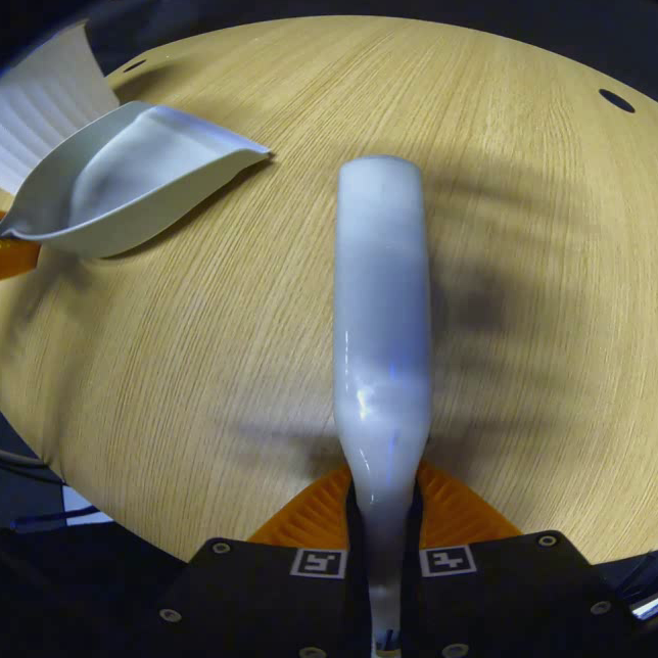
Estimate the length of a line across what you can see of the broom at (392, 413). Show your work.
Real span ≈ 3.5 cm
Opposite edges: (334, 413), (430, 413)
Apparent span = 430 − 334 = 96 px
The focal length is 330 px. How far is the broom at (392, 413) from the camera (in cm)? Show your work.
Distance from the camera = focal length × real span ÷ apparent span = 330 × 3.5 ÷ 96 = 12.0 cm
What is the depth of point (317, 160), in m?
0.183
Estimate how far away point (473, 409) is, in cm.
14.8
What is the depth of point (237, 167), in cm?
16.9
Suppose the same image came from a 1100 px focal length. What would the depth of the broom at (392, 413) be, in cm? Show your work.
Distance from the camera = focal length × real span ÷ apparent span = 1100 × 3.5 ÷ 96 = 40.1 cm
